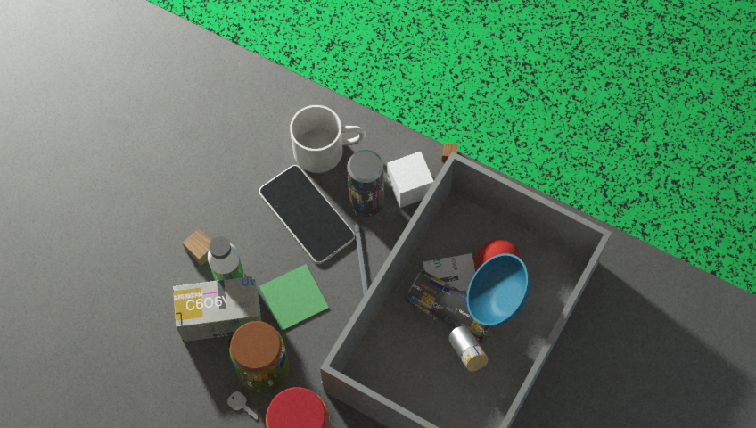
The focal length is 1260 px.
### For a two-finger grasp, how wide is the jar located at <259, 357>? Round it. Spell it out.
Seven centimetres.

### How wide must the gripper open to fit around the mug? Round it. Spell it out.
Ten centimetres.

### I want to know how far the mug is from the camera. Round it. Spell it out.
One hundred ninety-nine centimetres.

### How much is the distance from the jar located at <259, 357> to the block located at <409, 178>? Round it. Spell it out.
Thirty-seven centimetres.

